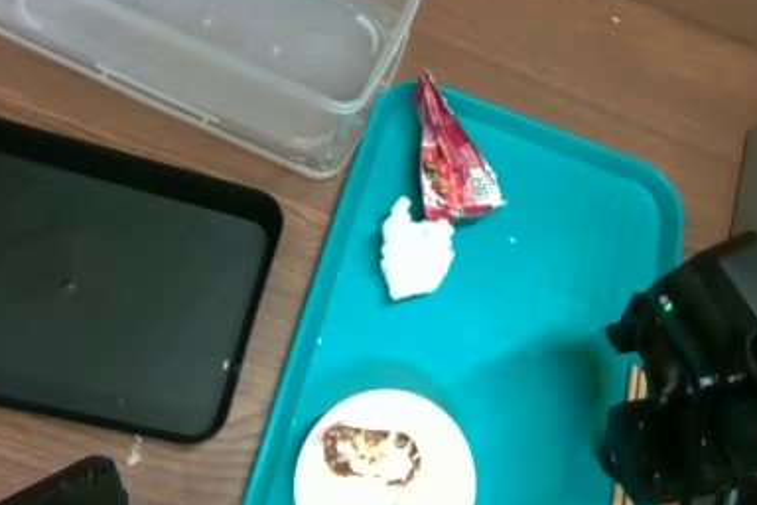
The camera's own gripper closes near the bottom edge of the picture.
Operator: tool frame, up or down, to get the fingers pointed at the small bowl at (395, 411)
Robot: down
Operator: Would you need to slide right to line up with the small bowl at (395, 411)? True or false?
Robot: false
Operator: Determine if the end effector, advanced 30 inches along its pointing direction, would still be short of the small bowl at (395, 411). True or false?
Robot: false
